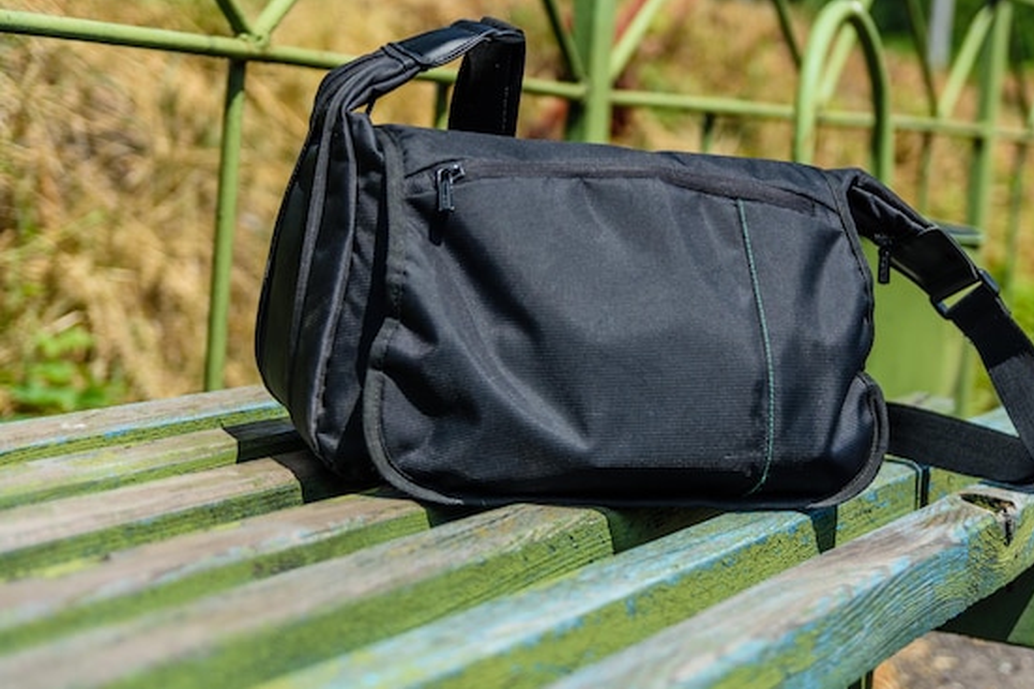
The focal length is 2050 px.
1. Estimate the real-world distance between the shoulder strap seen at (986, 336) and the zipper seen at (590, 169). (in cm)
Roughly 35.1 centimetres in a straight line.
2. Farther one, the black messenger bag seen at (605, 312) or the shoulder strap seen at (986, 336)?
the shoulder strap
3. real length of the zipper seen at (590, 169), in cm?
around 26.6 centimetres
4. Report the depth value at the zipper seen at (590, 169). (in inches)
51.1 inches, roughly.
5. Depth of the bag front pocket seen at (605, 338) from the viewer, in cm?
Approximately 125.7 centimetres.
